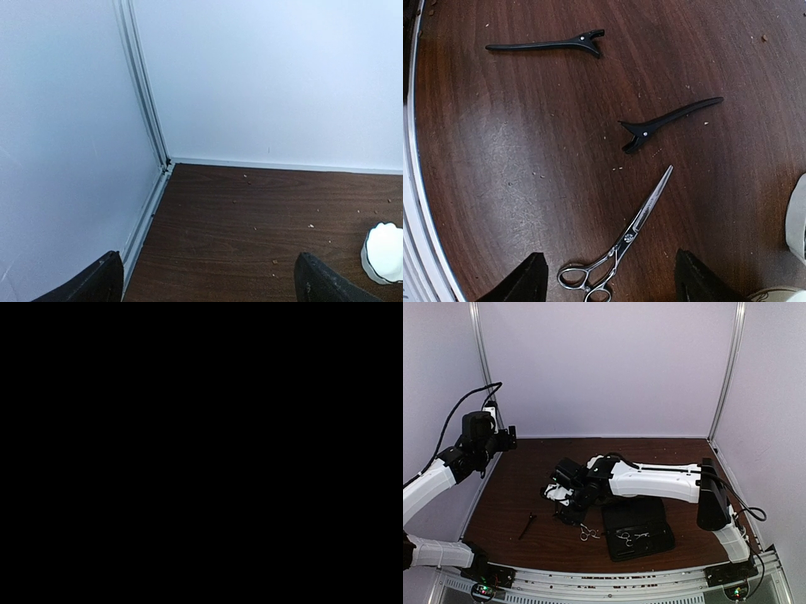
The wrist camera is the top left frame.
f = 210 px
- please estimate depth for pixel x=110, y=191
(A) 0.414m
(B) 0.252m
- A
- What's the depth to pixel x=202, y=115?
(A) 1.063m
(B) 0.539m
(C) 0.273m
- B
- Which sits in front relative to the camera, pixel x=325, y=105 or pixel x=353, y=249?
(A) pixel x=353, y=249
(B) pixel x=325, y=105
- A
